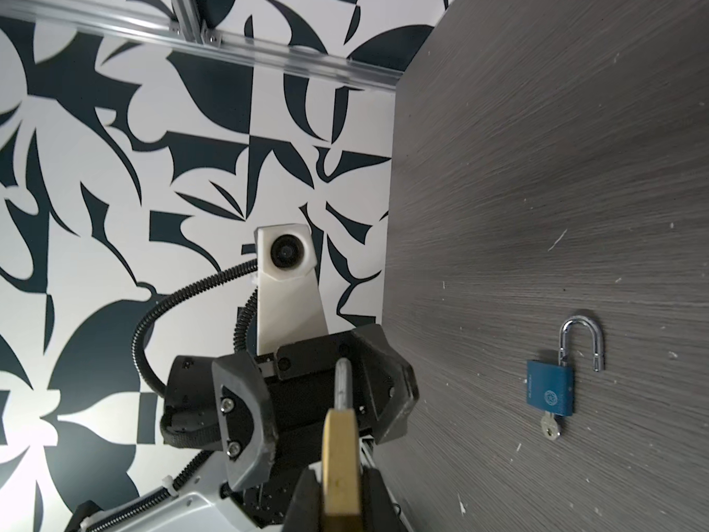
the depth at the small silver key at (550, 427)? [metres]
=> 0.277 metres
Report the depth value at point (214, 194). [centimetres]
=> 70.1 centimetres
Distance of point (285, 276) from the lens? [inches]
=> 8.7 inches
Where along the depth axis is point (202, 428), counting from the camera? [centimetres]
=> 25.6 centimetres
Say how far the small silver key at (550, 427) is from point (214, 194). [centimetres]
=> 65.8 centimetres
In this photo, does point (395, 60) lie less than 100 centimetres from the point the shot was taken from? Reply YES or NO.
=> YES
